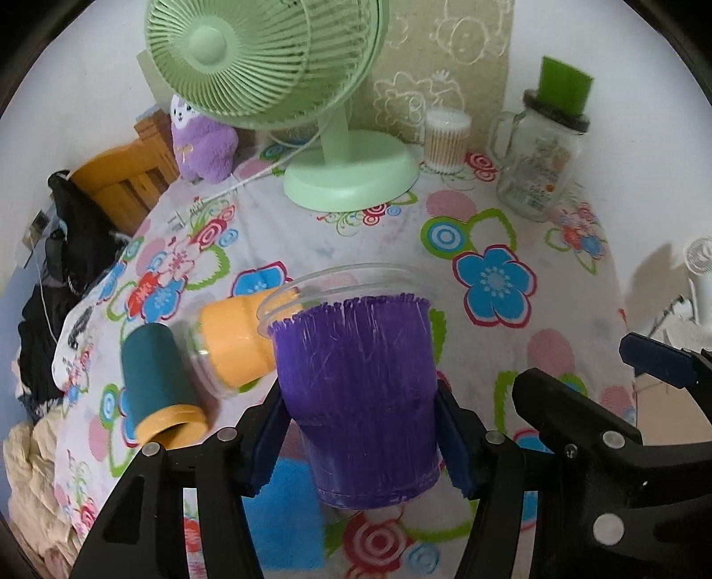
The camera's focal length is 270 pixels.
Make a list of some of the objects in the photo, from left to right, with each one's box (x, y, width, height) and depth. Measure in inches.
- purple plush toy: [170, 95, 69, 88], 12.1 in
- orange cup: [198, 288, 79, 104], 6.4 in
- blue cloth: [243, 458, 82, 112], 4.5 in
- cotton swab container: [258, 264, 181, 246], 3.3 in
- cotton swab container: [424, 107, 47, 67], 10.0 in
- glass jar: [487, 90, 102, 132], 7.0 in

